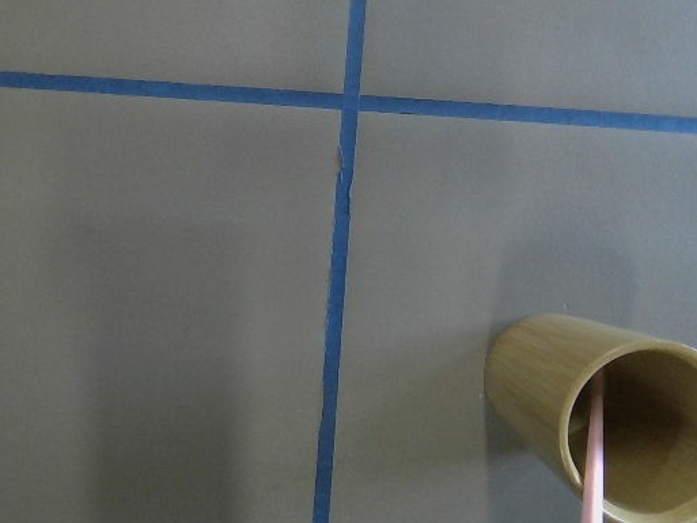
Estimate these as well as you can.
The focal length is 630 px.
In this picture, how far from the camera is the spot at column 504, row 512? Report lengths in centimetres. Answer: 40.0
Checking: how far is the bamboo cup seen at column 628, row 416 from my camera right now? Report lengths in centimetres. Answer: 36.4
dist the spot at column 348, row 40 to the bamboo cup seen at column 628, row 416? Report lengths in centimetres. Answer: 27.7
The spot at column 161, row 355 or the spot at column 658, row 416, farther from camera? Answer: spot at column 161, row 355
